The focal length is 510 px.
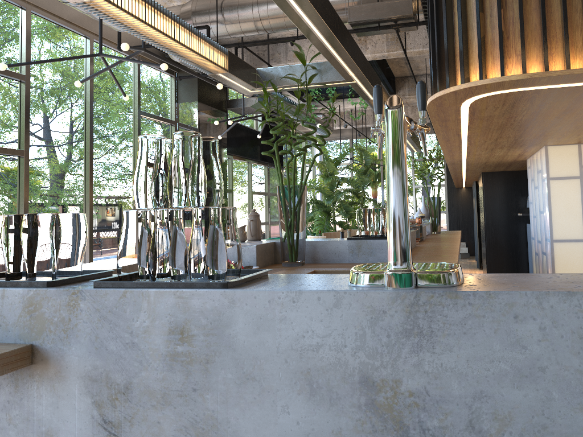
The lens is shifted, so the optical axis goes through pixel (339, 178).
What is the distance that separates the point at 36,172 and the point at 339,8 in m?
3.79

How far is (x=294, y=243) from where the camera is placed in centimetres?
320

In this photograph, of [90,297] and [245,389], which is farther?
[90,297]

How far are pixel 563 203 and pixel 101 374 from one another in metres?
4.93

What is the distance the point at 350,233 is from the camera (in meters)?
3.85

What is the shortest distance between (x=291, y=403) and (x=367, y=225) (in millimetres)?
2226

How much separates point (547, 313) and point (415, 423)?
0.38 m

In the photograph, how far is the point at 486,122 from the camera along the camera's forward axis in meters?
3.80

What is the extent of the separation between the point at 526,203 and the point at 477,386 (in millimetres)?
8168

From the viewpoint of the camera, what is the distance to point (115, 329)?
133cm

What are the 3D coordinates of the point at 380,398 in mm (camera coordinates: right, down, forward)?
(93, 503, 1155)

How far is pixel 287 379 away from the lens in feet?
3.97

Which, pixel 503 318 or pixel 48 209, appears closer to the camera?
pixel 503 318

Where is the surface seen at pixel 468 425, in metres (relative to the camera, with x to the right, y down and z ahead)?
(0.28, 0.54, 1.11)

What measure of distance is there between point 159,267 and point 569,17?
2322 millimetres

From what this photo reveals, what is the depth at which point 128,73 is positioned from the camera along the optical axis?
7245 mm

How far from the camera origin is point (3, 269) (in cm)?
161

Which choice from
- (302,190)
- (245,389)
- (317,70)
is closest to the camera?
(245,389)

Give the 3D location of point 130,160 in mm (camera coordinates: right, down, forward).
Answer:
(-2976, -247, 7194)

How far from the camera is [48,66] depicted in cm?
583

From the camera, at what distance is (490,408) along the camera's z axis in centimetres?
110

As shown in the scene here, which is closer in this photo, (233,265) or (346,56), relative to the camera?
(233,265)

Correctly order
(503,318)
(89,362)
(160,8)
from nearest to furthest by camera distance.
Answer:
(503,318)
(89,362)
(160,8)
